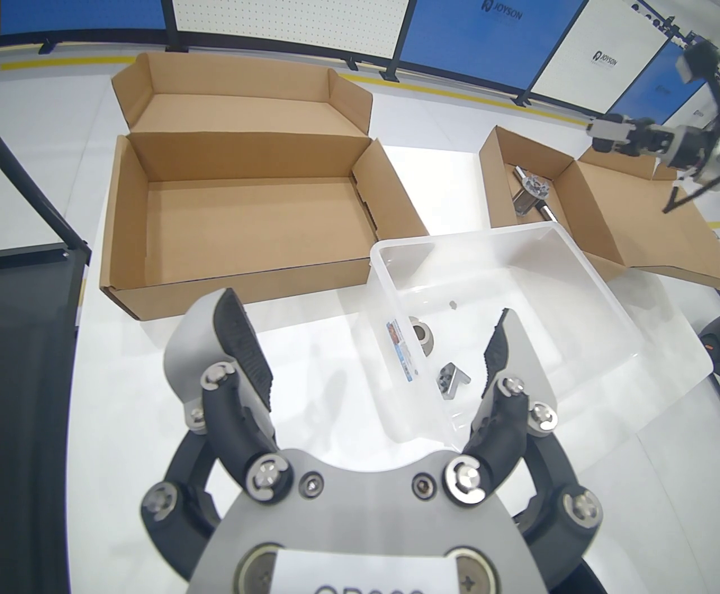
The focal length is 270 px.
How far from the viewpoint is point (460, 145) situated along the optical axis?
5.230 ft

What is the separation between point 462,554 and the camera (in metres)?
0.051

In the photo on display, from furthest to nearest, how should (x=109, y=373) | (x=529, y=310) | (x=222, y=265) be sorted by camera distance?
(x=529, y=310)
(x=222, y=265)
(x=109, y=373)

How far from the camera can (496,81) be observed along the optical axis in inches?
78.17

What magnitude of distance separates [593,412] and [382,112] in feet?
5.749

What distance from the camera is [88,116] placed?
107.3 cm

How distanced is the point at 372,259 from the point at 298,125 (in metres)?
0.294

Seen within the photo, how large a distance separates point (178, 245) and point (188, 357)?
29.5 centimetres

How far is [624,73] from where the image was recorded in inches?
80.49

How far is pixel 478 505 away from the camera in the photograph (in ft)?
0.187

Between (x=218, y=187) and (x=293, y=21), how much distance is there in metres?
1.777

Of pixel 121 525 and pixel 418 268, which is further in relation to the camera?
pixel 418 268

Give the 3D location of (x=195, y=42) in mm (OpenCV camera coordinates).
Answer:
(-893, -1442, 1391)

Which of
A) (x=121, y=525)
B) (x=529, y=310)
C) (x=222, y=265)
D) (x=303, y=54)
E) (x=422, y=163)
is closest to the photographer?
(x=121, y=525)

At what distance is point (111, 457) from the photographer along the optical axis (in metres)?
0.218

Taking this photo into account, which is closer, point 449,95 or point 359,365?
point 359,365

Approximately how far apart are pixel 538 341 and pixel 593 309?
7.9 centimetres

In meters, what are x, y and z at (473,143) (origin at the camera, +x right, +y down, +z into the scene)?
(0.745, -0.977, 1.645)

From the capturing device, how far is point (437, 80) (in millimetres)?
1941

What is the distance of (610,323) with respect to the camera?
322 mm

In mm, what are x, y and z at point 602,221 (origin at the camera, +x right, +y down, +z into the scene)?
(455, -143, 468)

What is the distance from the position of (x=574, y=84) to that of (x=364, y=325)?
3.186m
